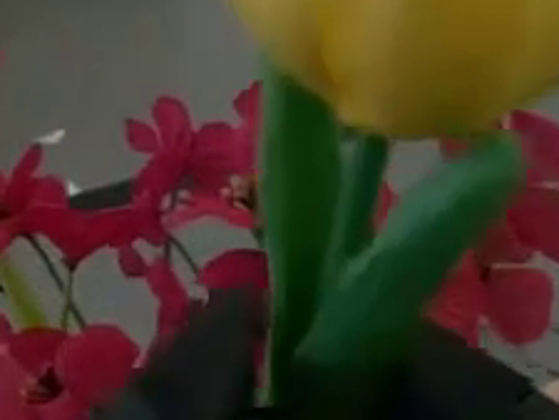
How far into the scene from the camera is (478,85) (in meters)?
0.071

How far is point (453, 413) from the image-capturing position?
2.81 inches

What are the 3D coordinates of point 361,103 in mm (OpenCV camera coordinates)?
(7, -10, 74)

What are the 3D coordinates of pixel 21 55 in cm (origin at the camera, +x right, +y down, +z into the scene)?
(-68.0, -40.4, 206.2)

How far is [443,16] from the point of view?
0.067m

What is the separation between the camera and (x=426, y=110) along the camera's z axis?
2.86 inches

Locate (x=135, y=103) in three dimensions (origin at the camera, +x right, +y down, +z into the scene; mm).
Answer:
(-354, -261, 1944)

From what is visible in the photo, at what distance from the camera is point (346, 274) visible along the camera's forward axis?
0.298ft

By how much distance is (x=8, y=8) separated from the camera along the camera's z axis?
2189 millimetres

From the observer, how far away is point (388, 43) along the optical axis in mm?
70

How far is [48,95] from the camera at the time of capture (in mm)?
1962

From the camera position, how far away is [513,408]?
7.2cm
